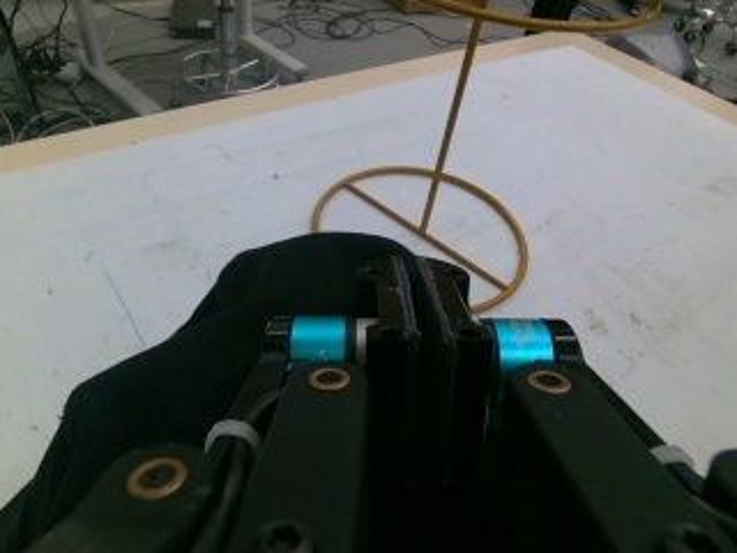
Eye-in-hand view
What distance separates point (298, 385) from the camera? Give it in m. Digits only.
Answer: 0.071
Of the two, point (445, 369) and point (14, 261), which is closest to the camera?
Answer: point (445, 369)
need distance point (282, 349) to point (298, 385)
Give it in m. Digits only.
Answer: 0.018
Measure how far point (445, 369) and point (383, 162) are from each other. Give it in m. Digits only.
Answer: 0.374
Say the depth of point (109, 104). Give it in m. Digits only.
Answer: 1.588
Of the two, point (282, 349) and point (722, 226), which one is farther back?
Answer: point (722, 226)
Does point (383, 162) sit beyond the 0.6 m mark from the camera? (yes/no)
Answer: No
